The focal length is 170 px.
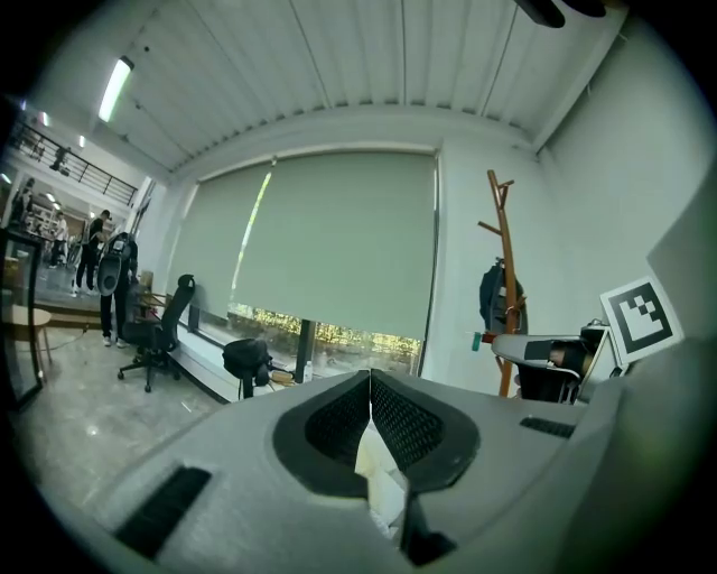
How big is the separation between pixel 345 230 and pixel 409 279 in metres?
0.608

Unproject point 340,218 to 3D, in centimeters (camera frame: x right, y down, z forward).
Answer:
(-19.9, -55.2, 127.7)

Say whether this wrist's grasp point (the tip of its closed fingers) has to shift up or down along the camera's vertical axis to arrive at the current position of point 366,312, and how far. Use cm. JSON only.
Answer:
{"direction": "down", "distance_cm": 11.8}

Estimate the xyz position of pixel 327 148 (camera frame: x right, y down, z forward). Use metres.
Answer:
(-0.365, -1.355, 1.355)

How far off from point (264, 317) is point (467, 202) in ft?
6.156

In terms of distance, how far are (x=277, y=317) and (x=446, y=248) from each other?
143.0cm

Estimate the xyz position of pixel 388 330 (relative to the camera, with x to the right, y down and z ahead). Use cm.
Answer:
(15.6, 29.0, 111.9)

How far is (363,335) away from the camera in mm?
1284

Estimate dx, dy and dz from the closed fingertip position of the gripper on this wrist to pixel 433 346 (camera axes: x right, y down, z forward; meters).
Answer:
(0.405, 0.310, 0.849)

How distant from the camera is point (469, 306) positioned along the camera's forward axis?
0.914 m

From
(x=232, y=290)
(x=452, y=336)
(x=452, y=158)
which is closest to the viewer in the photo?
(x=452, y=336)

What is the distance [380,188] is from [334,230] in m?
0.514

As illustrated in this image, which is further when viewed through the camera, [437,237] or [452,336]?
[437,237]

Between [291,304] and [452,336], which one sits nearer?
[452,336]

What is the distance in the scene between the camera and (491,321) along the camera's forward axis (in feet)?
1.625

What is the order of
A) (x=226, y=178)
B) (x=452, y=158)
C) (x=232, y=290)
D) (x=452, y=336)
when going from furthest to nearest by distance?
(x=226, y=178) → (x=232, y=290) → (x=452, y=158) → (x=452, y=336)

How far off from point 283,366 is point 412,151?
2211mm

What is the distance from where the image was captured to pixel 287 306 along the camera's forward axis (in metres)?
1.232

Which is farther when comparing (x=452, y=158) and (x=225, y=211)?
(x=225, y=211)

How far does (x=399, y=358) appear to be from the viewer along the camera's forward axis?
1223 millimetres

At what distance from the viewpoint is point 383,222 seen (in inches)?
48.26

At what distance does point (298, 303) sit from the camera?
4.014 ft

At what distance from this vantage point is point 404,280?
3.773ft

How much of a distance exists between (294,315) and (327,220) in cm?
79.5

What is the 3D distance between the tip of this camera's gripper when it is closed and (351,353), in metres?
1.266

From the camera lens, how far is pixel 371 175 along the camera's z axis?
1.296m

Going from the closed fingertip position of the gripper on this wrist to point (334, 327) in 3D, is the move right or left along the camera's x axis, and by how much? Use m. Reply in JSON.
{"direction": "left", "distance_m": 0.254}
